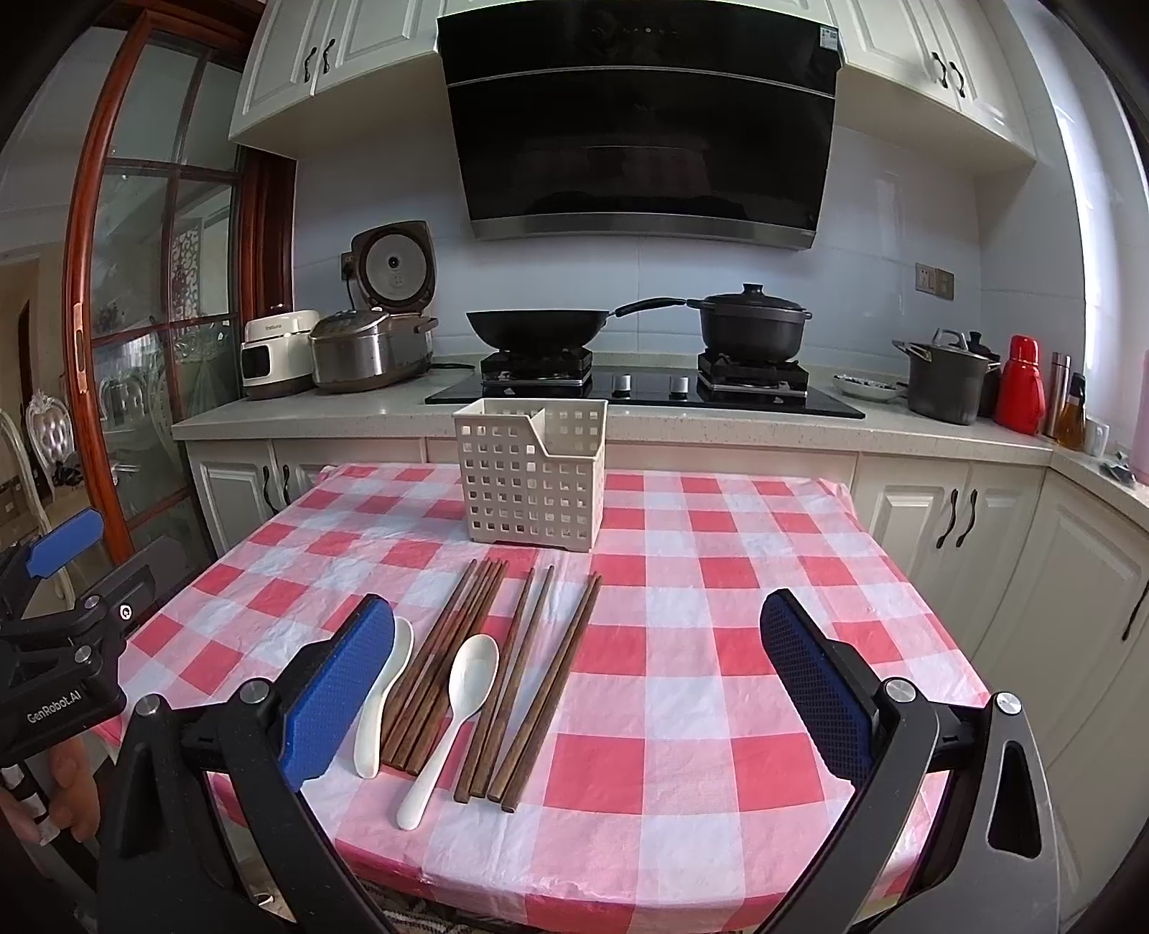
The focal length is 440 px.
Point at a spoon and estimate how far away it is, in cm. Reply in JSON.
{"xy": [472, 669], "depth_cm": 29.0}
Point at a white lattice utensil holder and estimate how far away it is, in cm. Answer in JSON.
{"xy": [528, 455], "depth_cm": 43.5}
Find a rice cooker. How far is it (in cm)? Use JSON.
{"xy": [277, 351], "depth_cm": 92.4}
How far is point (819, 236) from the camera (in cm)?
100.0
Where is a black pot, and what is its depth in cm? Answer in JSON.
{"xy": [947, 377], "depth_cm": 65.9}
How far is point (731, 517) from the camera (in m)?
0.537
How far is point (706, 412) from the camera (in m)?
0.674
